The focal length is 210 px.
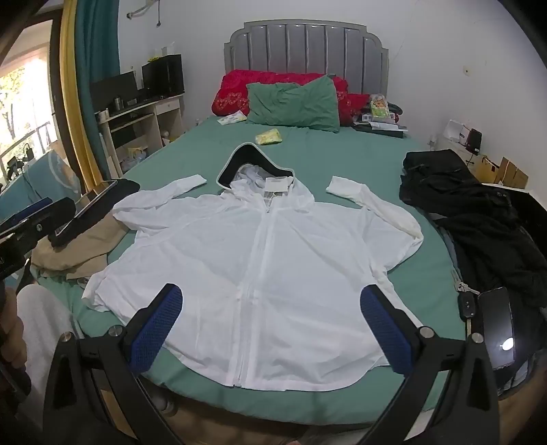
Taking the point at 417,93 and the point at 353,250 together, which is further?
the point at 417,93

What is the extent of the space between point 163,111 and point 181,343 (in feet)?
6.450

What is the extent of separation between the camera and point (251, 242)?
0.416 m

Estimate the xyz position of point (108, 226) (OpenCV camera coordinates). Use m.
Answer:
(-0.409, 0.000, 0.418)

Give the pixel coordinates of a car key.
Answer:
[466,302]

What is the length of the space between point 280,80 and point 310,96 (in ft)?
1.471

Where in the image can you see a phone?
(495, 328)

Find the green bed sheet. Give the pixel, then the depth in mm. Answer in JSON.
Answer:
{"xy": [359, 160], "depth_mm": 753}

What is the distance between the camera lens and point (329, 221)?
0.454 m

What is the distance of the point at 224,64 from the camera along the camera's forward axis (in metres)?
1.518

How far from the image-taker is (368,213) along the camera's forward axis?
468mm

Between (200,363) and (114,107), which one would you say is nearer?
(200,363)

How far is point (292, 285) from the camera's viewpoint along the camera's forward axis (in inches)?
13.20

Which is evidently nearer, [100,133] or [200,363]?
[200,363]

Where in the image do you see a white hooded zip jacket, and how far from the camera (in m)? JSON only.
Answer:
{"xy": [259, 253], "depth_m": 0.393}

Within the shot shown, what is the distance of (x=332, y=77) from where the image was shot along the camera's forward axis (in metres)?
0.989

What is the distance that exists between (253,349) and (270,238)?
9.01 inches

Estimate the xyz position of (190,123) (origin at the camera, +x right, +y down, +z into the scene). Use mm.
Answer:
(-862, -1109, 1969)

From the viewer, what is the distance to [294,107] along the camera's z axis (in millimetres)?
1096

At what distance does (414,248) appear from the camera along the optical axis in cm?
37.3

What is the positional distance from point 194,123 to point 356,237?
84.96 inches
